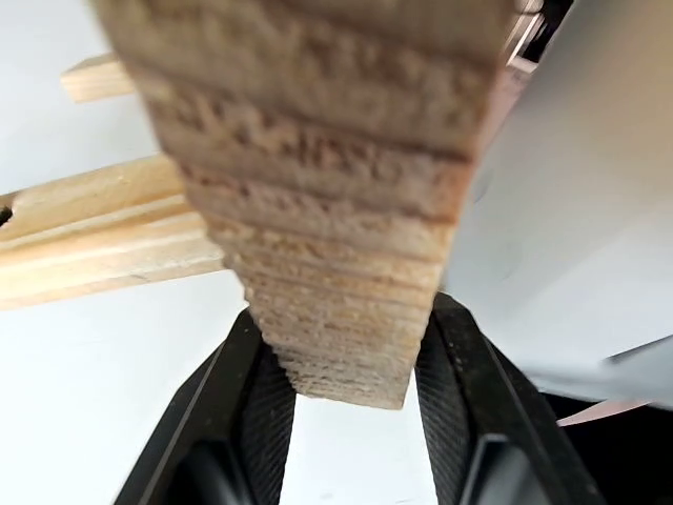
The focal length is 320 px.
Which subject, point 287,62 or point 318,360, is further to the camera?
point 318,360

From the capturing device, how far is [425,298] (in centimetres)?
5.6

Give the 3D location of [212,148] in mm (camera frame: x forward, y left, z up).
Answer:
(43, 18, 17)

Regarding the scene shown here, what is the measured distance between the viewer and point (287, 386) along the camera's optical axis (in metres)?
0.075

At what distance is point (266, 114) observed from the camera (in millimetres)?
39

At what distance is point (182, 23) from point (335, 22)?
0.66 inches

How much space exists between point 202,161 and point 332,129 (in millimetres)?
19

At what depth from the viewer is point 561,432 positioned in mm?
55

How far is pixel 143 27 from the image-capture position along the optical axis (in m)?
0.035

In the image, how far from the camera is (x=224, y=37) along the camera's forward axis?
0.035 metres

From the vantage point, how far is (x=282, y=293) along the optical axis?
0.188 feet

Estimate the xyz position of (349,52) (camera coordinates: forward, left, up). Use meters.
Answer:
(0.035, 0.000, 0.024)

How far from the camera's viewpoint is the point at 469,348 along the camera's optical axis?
0.063 meters

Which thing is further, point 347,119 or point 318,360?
point 318,360

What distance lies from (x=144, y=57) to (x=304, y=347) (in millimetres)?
52

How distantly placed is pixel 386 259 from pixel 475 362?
0.028 metres

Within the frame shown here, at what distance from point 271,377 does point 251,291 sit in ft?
0.068

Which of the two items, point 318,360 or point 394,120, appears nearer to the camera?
point 394,120

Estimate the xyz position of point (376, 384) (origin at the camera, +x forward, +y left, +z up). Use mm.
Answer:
(76, -7, -27)

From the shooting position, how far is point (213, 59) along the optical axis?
0.036m
